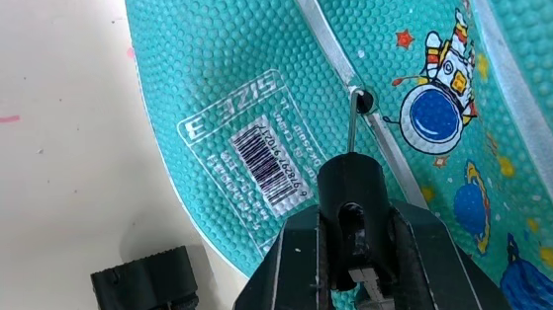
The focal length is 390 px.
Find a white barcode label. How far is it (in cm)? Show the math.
Location: (260, 149)
Edge pixels: (252, 177), (288, 155)
Size in the image = √((288 - 252)² + (177 - 155)²) = 42 px
Physical size ≈ 1.3 cm
Depth = focal length × physical size / size in the image = 390 × 1.3 / 42 = 12.1 cm
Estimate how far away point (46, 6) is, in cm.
21.1
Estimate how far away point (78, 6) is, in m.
0.211
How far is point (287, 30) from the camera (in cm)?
11.4
